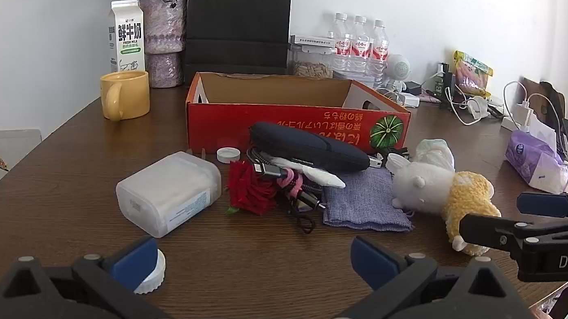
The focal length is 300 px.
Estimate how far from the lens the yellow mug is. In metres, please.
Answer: 0.491
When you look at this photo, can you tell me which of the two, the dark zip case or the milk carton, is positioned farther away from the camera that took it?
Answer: milk carton
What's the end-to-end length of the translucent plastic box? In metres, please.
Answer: 0.097
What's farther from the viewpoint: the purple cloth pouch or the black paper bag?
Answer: black paper bag
